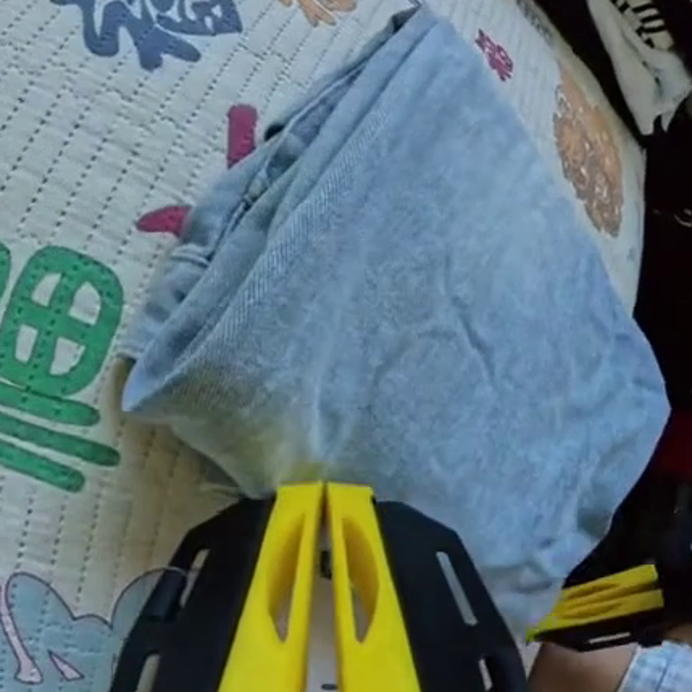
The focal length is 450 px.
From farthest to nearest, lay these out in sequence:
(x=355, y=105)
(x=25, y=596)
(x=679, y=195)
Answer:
(x=679, y=195), (x=355, y=105), (x=25, y=596)

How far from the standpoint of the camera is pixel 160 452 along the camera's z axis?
0.15m

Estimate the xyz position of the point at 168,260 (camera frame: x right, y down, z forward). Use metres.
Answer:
(-0.063, -0.033, 0.158)

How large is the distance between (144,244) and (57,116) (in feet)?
0.20

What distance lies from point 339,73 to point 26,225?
0.15 meters

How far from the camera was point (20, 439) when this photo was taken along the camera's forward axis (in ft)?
0.41

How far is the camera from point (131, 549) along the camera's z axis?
0.14 metres

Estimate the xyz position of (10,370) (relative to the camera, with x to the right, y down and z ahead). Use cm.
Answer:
(-10.9, 0.1, 12.4)

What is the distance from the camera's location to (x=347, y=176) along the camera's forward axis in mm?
147

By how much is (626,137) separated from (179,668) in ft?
2.19

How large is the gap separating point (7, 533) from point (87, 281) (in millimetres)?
90

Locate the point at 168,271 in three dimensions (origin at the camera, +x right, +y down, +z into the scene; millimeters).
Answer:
(-60, -28, 152)

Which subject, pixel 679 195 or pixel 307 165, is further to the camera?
pixel 679 195

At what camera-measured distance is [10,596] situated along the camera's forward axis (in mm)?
111

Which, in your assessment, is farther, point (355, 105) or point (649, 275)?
point (649, 275)

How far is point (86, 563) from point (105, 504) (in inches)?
0.91

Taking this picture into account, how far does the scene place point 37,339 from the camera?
0.13m

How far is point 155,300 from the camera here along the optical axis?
148mm

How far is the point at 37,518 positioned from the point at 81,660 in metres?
0.06

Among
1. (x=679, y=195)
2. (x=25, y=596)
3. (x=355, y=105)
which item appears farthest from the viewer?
(x=679, y=195)

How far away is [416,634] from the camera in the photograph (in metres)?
0.07

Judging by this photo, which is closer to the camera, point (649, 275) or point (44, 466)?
point (44, 466)

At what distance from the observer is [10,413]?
0.403ft
